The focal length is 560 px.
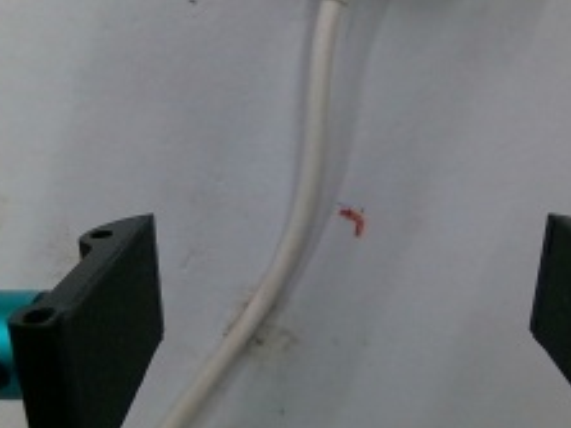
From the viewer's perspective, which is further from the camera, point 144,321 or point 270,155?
point 270,155

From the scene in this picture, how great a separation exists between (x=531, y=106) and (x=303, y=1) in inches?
3.35

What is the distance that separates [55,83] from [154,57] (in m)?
0.04

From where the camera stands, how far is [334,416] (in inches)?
8.01

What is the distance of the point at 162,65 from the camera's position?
0.20m

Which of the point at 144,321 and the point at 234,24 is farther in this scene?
the point at 234,24

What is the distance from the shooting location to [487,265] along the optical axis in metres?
0.19

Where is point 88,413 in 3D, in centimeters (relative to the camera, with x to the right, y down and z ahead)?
(-2.8, 2.8, 7.7)

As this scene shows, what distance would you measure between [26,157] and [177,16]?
0.07 m

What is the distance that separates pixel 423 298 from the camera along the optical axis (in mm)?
197

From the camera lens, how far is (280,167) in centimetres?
19.7

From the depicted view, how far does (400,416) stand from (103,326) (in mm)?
148

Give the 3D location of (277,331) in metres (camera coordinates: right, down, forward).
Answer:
(-0.003, 0.043, 0.202)

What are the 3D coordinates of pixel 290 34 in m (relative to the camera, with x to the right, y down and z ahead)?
(0.002, -0.061, 0.193)

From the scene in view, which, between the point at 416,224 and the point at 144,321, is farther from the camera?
the point at 416,224

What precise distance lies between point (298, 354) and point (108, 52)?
127 millimetres

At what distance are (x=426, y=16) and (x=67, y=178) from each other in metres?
0.14

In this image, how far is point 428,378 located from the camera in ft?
0.65

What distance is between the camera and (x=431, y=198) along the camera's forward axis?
0.635 ft

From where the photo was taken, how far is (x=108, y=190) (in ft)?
0.67

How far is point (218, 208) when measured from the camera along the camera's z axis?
7.88 inches
